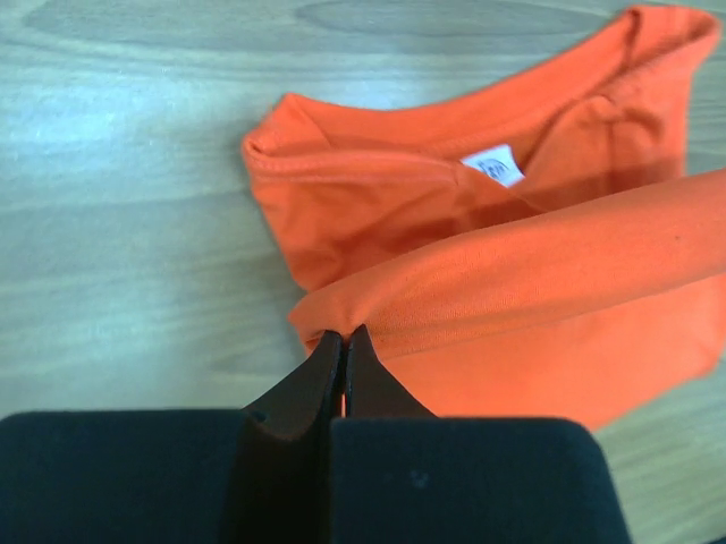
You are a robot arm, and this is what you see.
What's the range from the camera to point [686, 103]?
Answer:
roughly 23.5 centimeters
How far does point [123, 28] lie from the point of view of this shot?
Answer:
roughly 16.1 centimeters
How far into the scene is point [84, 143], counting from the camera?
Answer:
roughly 16.8 centimeters
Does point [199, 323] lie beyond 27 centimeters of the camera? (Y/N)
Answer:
N
